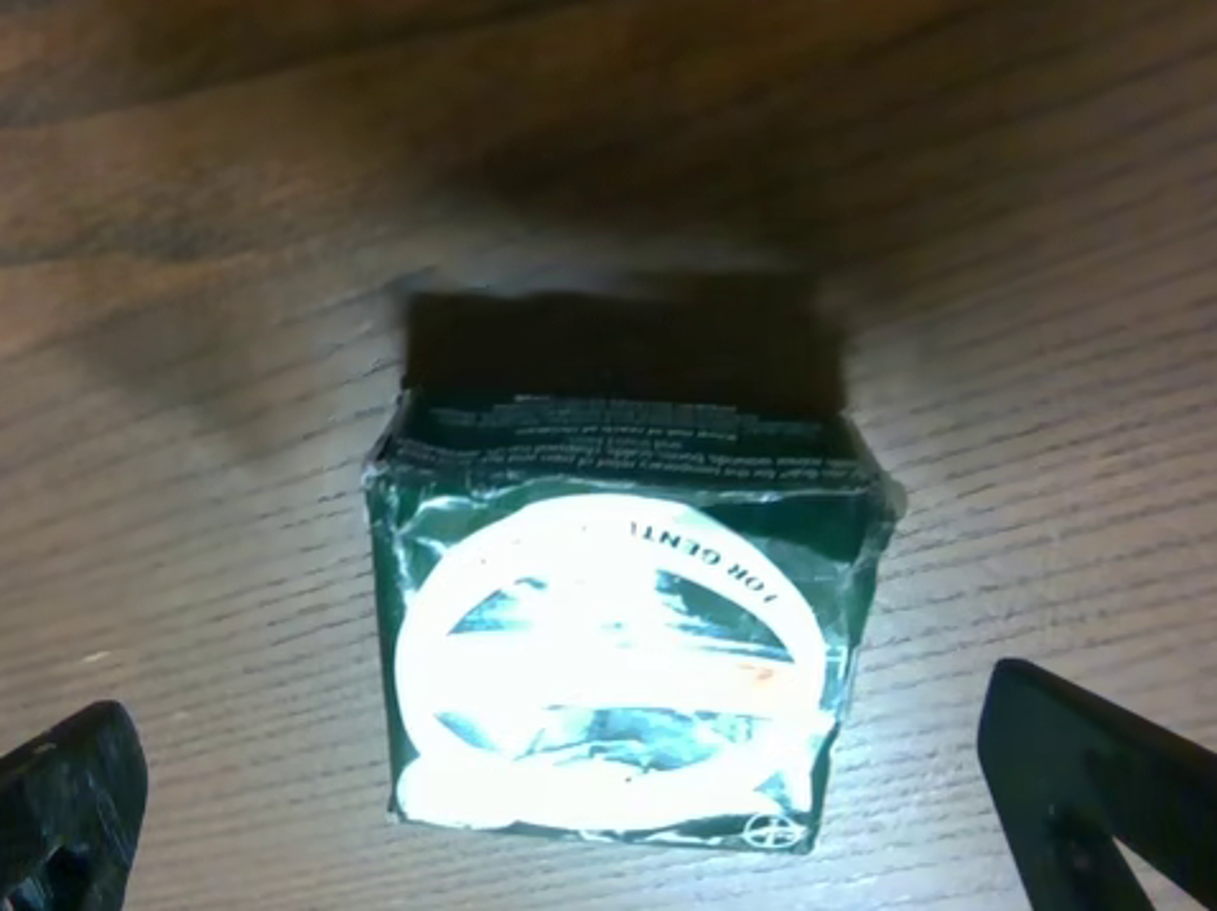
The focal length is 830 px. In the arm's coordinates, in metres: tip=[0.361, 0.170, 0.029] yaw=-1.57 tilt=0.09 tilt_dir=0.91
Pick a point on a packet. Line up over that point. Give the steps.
Packet: at (619, 624)
Where the gripper would land: (544, 680)
Gap right in the image ≈ 0.009 m
Gap up in the image ≈ 0.008 m
Image right, in the arm's axes = (cos(yaw), sin(yaw)) = (cos(-1.57), sin(-1.57)) = (0.001, -1.000)
Image up, in the arm's axes = (-sin(yaw), cos(yaw)) = (1.000, 0.001)
Move = gap right × image right + gap up × image up = 0.009 × (0.001, -1.000) + 0.008 × (1.000, 0.001) = (0.008, -0.009) m
Target = tip + move = (0.361, 0.170) + (0.008, -0.009) = (0.369, 0.161) m
Length of the move = √(0.008² + (-0.009)²) = 0.012 m
Lined up before the move (within 0.02 m)? 0.012 < 0.02, so yes
